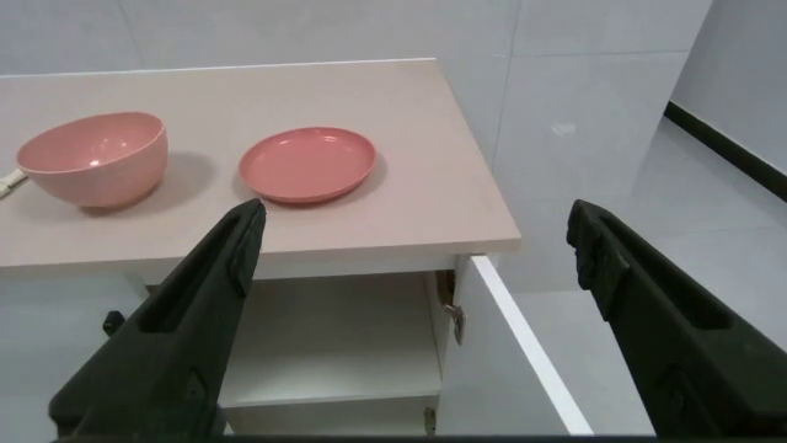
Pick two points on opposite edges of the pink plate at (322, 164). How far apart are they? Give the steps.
Real span ≈ 16.5 cm
Endpoints: (240, 164), (373, 164)
Span in pixels = 373 - 240 = 133 px
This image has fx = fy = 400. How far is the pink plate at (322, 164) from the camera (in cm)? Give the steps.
Distance from the camera = focal length × real span / span in pixels = 400 × 16.5 / 133 = 49.6 cm
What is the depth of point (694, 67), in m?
1.817
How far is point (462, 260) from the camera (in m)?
0.432
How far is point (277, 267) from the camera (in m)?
0.407
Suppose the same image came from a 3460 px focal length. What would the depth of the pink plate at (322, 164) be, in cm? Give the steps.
Distance from the camera = focal length × real span / span in pixels = 3460 × 16.5 / 133 = 429.2 cm
